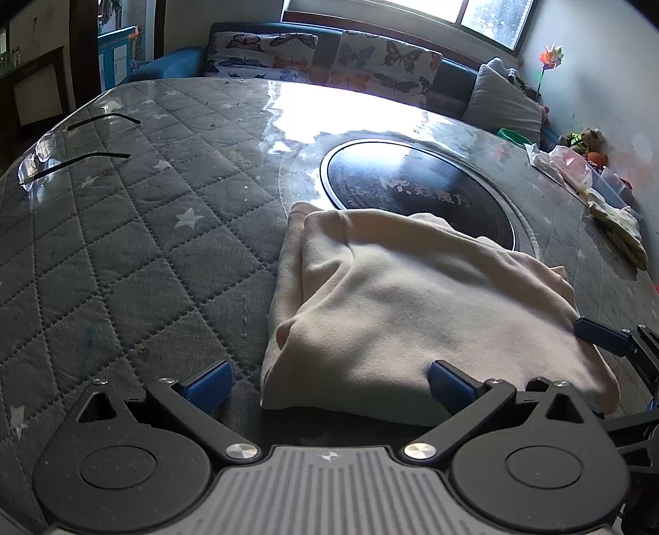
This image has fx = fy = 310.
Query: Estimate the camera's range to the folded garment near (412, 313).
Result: approx. 17.1 cm
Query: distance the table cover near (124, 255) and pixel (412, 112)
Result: approx. 54.3 cm
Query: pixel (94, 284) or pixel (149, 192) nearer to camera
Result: pixel (94, 284)
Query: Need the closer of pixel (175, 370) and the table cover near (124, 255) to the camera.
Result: pixel (175, 370)
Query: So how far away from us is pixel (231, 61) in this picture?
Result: approx. 122.9 cm
